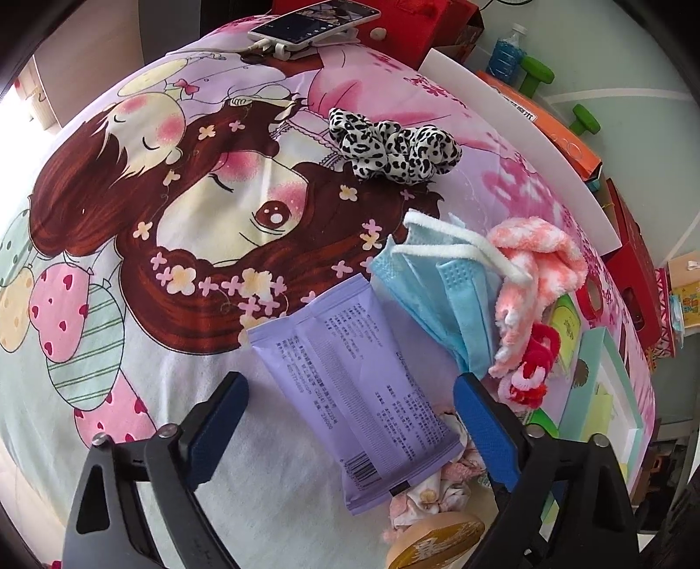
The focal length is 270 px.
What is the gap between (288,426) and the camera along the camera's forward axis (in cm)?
11.4

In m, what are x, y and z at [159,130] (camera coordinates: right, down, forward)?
(-0.130, -0.118, 0.122)

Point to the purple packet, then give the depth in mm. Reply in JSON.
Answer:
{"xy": [354, 394], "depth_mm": 104}

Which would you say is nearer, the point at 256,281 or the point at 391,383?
the point at 391,383

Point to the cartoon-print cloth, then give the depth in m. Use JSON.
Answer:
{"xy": [183, 228], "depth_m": 0.123}

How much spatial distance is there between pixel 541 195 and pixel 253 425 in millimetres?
345

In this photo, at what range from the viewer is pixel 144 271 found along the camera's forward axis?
11.2 centimetres

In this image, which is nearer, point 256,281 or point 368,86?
point 256,281

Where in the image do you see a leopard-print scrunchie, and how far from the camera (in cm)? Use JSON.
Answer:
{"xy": [393, 148], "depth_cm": 14.9}

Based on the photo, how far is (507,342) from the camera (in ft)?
0.350

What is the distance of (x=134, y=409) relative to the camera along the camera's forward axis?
0.094 metres

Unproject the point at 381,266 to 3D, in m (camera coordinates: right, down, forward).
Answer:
(0.015, -0.016, 0.120)

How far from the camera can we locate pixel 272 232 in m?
0.136

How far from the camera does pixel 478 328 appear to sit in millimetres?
111

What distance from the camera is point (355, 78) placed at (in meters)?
0.196

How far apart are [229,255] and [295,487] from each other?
0.121 m

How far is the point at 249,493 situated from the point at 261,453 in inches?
0.95

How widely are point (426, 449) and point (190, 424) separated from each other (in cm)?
9.5

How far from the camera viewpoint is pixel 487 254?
3.94 inches

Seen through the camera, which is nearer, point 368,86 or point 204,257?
point 204,257
